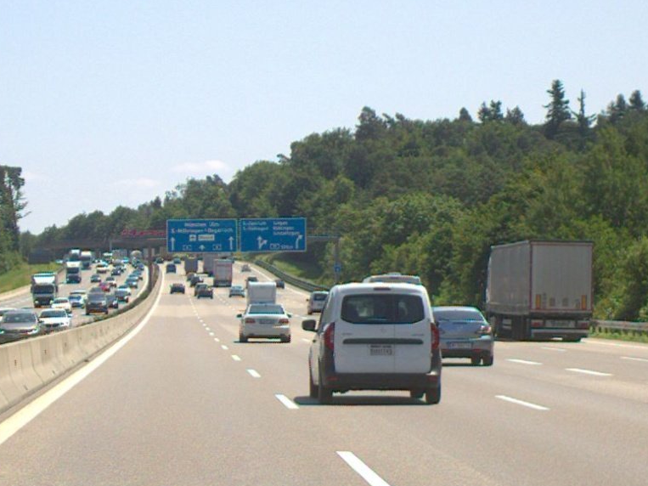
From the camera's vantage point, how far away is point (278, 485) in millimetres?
23289

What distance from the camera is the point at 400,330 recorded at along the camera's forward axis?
41470 millimetres

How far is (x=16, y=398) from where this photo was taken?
120ft

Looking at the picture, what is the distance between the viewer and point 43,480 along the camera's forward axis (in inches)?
940

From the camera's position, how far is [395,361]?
41475mm
